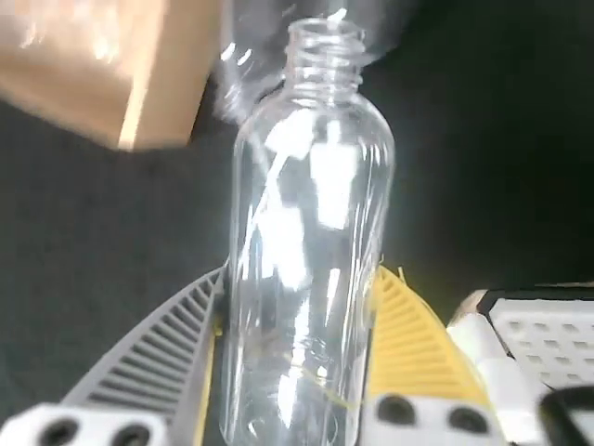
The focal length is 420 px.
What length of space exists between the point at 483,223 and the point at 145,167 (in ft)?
0.638

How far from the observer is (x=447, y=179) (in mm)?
205

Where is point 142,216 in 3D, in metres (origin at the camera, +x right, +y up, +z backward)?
(-0.091, 0.001, -0.269)

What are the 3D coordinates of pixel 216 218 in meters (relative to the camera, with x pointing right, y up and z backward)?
(-0.041, -0.001, -0.251)

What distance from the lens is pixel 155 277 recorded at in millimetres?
271

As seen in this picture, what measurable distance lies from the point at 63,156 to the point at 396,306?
24.9cm

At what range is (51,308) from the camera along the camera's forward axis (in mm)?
309

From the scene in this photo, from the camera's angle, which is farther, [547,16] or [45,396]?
[45,396]

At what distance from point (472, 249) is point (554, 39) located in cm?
9.8

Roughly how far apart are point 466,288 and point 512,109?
88mm

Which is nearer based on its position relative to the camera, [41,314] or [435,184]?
[435,184]

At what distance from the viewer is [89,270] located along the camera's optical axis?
11.41 inches

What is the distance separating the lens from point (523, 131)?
191 mm

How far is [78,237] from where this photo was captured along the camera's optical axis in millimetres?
290

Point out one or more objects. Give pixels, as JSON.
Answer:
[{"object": "clear bottle", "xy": [311, 214]}]

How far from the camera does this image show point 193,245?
25.9 cm

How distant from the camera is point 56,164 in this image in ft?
0.944

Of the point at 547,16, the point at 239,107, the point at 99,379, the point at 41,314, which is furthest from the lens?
the point at 41,314
